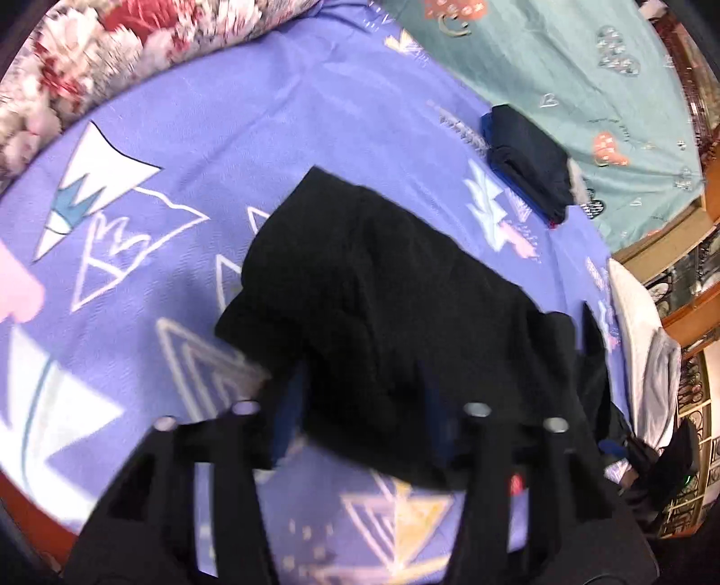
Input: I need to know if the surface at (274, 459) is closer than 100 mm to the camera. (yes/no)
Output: yes
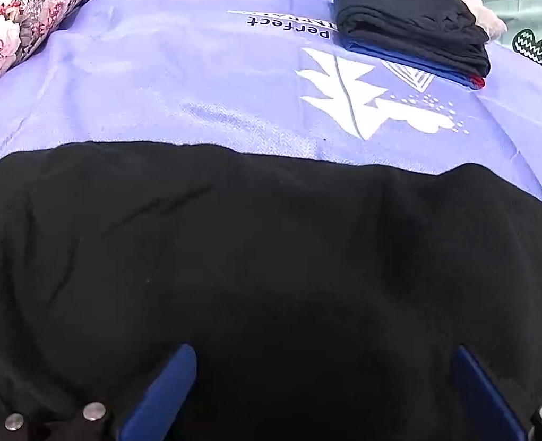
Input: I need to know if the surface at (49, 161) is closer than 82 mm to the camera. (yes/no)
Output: no
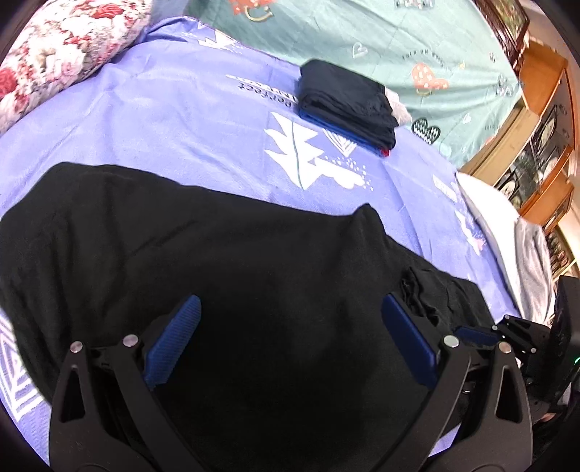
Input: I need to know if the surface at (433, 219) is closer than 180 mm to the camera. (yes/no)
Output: no
